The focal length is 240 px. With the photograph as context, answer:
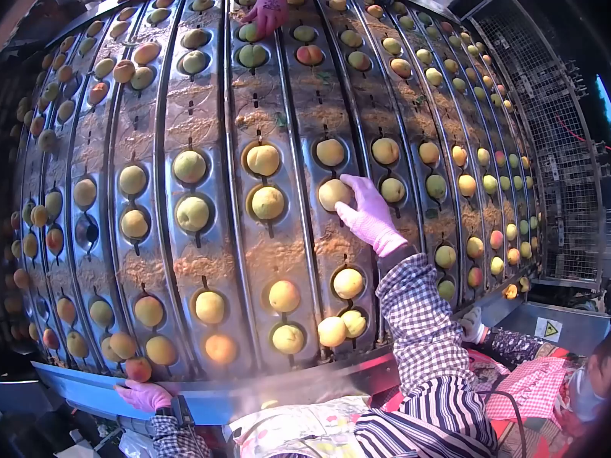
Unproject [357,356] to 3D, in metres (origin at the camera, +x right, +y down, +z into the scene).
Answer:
(0.118, 0.280, 0.455)

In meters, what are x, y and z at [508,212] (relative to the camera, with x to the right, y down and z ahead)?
(0.757, -0.058, 0.623)

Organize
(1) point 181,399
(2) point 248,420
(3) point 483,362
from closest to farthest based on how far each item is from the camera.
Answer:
(1) point 181,399, (2) point 248,420, (3) point 483,362

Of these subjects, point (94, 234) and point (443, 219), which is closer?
point (94, 234)

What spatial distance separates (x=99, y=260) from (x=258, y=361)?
0.41m

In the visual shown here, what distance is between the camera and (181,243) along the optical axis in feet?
1.32

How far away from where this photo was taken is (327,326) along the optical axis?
16.67 inches

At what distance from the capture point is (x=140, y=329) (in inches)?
14.68

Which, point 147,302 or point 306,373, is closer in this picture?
point 147,302

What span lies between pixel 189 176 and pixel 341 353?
1.581 ft

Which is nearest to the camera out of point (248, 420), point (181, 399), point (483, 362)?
point (181, 399)

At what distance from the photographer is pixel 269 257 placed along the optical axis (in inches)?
17.52

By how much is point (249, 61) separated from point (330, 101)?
209 millimetres

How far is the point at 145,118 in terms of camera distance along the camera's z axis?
0.38 meters

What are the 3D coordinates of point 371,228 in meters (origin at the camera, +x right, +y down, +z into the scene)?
(0.107, -0.001, 0.372)

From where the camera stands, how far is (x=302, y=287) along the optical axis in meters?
0.46

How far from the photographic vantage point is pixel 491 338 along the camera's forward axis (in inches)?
18.50

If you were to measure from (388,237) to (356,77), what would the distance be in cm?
42.2

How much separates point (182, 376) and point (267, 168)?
0.48m

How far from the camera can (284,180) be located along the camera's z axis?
455 mm

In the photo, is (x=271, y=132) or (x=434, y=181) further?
(x=434, y=181)

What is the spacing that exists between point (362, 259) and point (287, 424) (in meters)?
0.36

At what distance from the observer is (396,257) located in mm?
355
